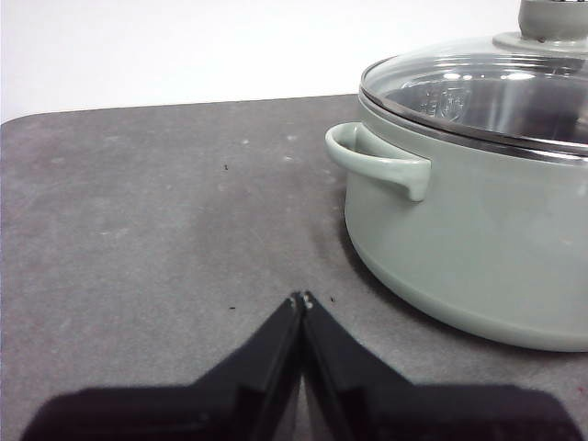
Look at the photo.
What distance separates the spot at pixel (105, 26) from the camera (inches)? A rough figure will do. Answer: about 27 inches
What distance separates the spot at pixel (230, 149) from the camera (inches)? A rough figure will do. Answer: about 22 inches
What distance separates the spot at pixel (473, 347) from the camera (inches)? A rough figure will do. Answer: about 11 inches
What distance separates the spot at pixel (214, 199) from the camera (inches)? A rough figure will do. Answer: about 18 inches
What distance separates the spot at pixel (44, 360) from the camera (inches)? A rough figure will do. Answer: about 11 inches
